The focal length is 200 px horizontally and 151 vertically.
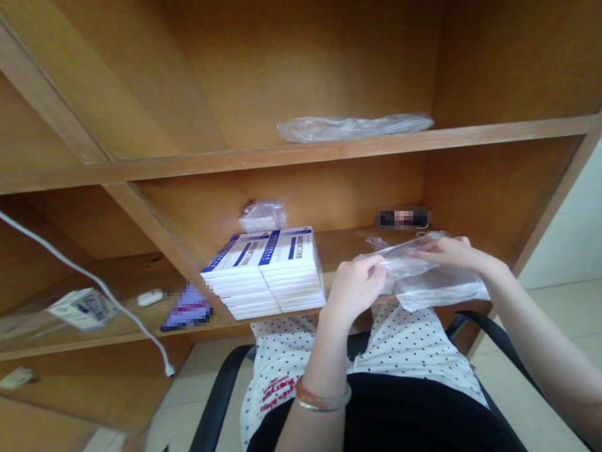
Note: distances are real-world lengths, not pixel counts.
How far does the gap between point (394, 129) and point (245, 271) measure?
1.106 ft

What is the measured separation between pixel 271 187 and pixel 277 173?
5.8 centimetres

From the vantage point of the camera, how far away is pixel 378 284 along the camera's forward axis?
0.242 meters

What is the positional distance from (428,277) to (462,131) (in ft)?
1.060

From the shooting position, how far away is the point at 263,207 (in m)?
0.513

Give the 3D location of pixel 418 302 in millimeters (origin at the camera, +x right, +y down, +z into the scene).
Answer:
(207, 181, 330)

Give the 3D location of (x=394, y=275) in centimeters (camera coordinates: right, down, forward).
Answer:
(13.4, 9.5, 27.4)

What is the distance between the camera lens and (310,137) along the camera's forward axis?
30.7 centimetres

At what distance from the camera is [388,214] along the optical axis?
62.7cm

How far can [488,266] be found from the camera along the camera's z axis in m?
0.240

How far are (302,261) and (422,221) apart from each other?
47.2cm

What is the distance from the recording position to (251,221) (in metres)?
0.498

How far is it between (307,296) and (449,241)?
0.265 meters

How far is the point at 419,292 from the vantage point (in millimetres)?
337

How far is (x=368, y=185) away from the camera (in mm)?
584

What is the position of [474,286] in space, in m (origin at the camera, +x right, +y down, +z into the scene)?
(0.315, 0.146, 0.322)

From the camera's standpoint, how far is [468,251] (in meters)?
0.267

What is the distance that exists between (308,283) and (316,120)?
31.7cm
